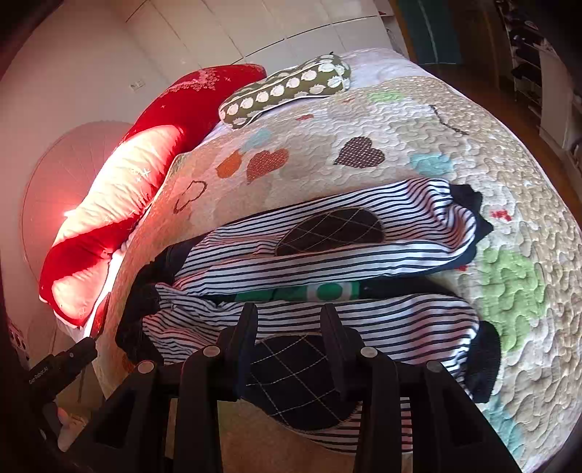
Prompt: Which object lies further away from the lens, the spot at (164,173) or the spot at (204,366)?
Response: the spot at (164,173)

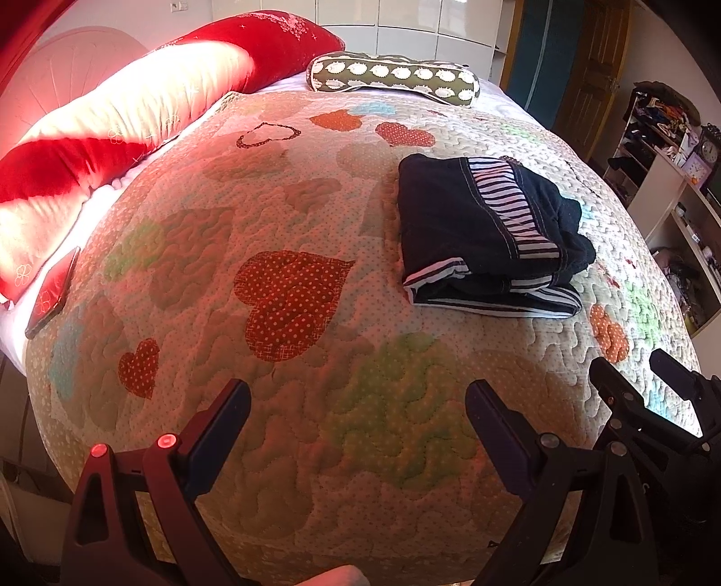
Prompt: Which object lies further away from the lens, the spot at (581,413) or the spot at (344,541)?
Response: the spot at (581,413)

